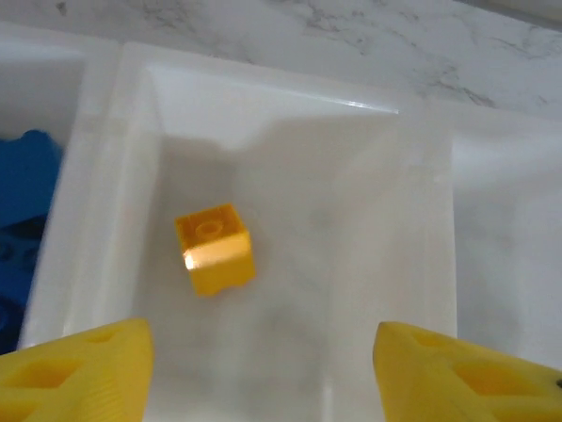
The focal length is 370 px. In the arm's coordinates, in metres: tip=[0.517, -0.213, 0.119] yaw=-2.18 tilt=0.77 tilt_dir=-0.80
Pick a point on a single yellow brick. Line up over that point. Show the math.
Single yellow brick: at (215, 247)
Going straight down, the gripper lands at: (227, 326)
Error right in the picture ≈ -0.009 m
Error up in the picture ≈ 0.036 m
Picture right, in the arm's axes = (cos(yaw), sin(yaw)) = (cos(-2.18), sin(-2.18)) = (-0.572, -0.820)
Picture up, in the arm's axes = (-sin(yaw), cos(yaw)) = (0.820, -0.572)
Move = error right × picture right + error up × picture up = -0.009 × (-0.572, -0.820) + 0.036 × (0.820, -0.572) = (0.035, -0.013) m
Target = tip + move = (0.517, -0.213) + (0.035, -0.013) = (0.552, -0.226) m
Length of the move = √(0.035² + (-0.013)²) = 0.037 m
Lined up to begin with (within 0.02 m)? 0.037 ≥ 0.02, so no
